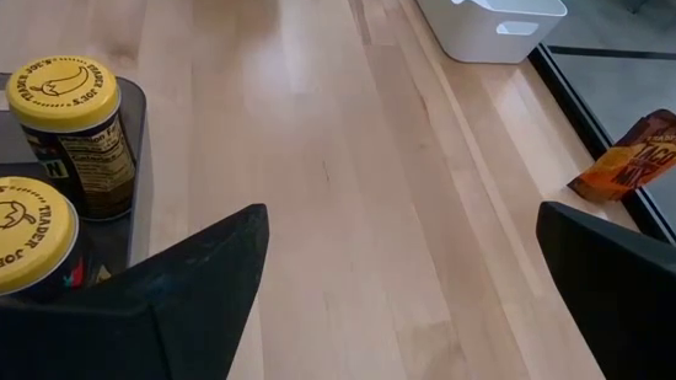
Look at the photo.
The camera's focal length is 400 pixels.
Cropping in from just one edge, from which edge, bottom or top, would the yellow lid @ (21, 213) survive longer than the yellow-lidded spice jar @ (62, 89)?

Top.

Which half, top or bottom, does the yellow lid @ (21, 213) occupy after the frame is given a three-quarter turn anticlockwise?

Top.

Suppose I mirror this picture across its horizontal axis. Would the yellow lid @ (21, 213) then appear on the left or right?

Left.

